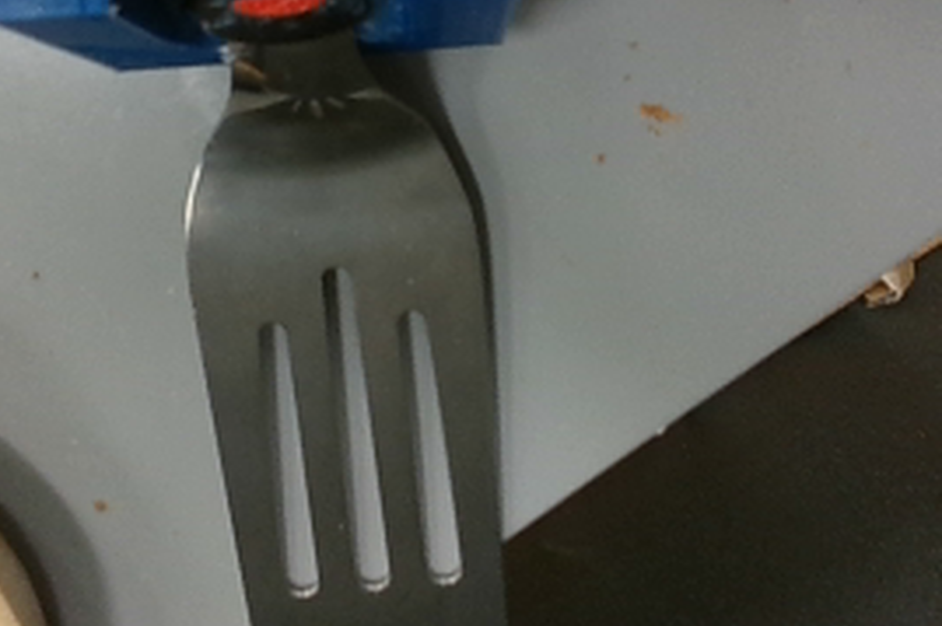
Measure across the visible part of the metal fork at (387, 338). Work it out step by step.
True size ≈ 4.2 cm
Endpoints: (205, 364), (486, 324)
Size in the image = sqrt((486 - 205)^2 + (364 - 324)^2) = 284 px
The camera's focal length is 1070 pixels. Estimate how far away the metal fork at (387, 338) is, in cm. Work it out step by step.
Distance = focal length * true size / size in the image = 1070 * 4.2 / 284 = 15.8 cm
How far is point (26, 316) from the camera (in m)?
0.161
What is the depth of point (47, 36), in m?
0.108
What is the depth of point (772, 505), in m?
0.367
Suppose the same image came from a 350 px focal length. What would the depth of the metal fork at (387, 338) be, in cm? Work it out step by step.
Distance = focal length * true size / size in the image = 350 * 4.2 / 284 = 5.2 cm
